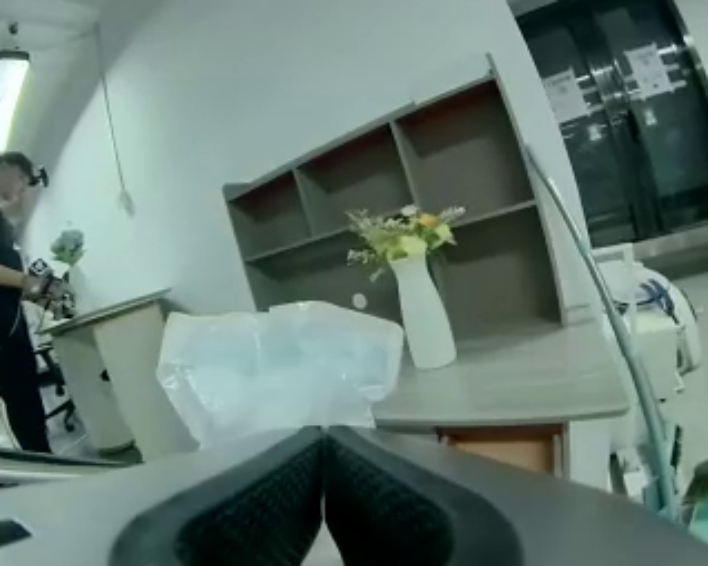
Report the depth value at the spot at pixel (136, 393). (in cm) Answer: Roughly 115.9 cm.
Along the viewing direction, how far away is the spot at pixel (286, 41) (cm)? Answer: About 94.4 cm.
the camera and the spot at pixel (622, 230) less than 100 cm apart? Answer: no
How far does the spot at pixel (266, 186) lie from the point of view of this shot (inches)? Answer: It's about 39.7 in away.
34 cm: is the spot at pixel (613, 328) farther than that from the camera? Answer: yes
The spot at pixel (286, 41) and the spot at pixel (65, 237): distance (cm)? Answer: About 115.5 cm.
